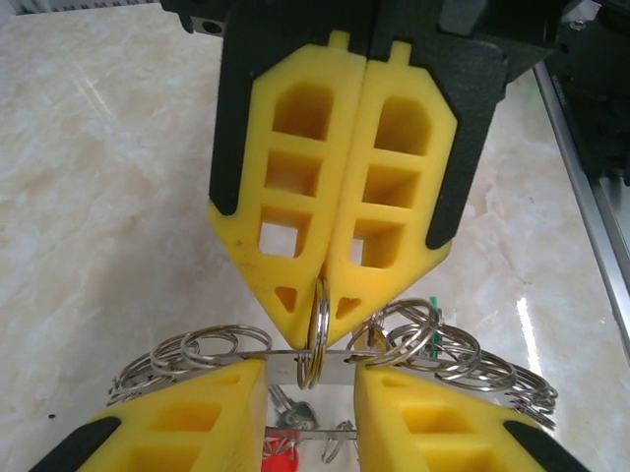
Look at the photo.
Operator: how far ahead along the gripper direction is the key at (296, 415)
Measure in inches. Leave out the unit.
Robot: 3.7
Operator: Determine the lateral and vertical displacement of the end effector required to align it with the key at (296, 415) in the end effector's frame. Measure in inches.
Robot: 0.3 left, 5.0 down
